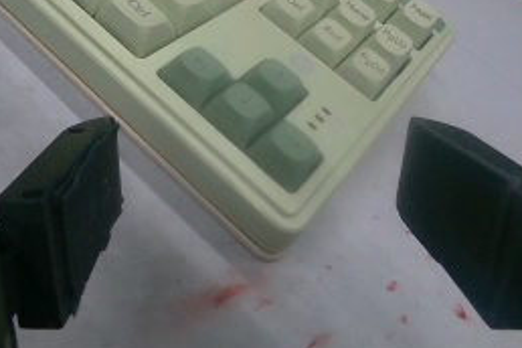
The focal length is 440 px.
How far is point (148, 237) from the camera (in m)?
0.132
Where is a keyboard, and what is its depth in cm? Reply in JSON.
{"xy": [221, 23], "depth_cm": 16.4}
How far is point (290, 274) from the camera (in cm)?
14.0
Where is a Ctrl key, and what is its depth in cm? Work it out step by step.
Position in the image: (130, 17)
Edge pixels: (120, 41), (153, 6)
Span in pixels = √((153 − 120)² + (41 − 6)²) = 48 px
Actual span ≈ 1.6 cm
Depth = focal length × actual span / span in pixels = 440 × 1.6 / 48 = 14.7 cm
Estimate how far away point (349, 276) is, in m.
0.146
